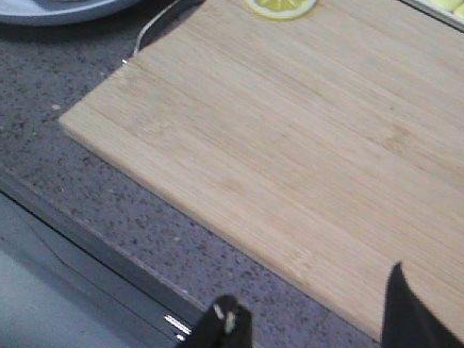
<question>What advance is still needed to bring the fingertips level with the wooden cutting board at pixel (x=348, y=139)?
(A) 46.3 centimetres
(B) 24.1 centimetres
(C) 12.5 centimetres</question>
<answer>B</answer>
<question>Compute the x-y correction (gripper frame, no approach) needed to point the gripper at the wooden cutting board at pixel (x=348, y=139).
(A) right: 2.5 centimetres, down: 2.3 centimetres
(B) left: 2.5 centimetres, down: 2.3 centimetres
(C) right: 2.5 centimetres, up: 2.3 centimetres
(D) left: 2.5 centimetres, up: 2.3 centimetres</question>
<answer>A</answer>
